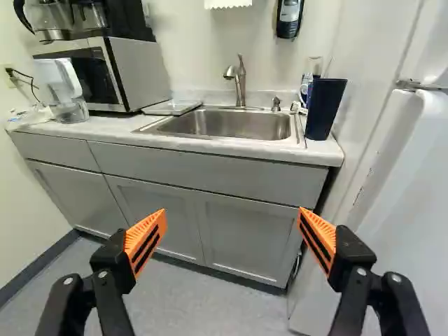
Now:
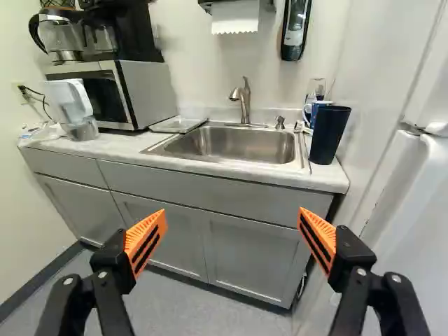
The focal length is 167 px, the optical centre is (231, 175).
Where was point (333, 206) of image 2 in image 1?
[328, 179]
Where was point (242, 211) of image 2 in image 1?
[238, 191]
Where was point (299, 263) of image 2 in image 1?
[294, 242]
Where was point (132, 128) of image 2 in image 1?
[124, 109]
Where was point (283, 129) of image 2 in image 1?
[279, 111]
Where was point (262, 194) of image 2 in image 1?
[258, 172]
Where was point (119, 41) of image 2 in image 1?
[108, 18]
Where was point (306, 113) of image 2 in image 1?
[303, 94]
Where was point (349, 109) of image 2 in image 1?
[345, 80]
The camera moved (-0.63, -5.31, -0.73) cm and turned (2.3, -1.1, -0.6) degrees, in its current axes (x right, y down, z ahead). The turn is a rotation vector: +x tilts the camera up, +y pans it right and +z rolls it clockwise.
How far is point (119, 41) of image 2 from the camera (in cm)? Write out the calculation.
Match in image 1: (108, 18)
Lens distortion: too large to triangulate
Estimated depth ≈ 75.9 cm
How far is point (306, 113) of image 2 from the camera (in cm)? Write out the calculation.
Match in image 1: (303, 94)
Lens distortion: small
Corrected for the turn = (303, 94) rotated by (-2.3, 1.1, 0.6) degrees = (306, 102)
Disparity in y = 102 - 113 = -11 px
Pixels from centre = 102 - 175 = -73 px
Depth = (focal length × move down - pixels from centre × move ahead) / disparity = (167 × (-5.31) - (-73) × (-0.73)) / (-11) = (-886.77 - 53.29) / (-11) = -940.06 / (-11) = 85.5 cm
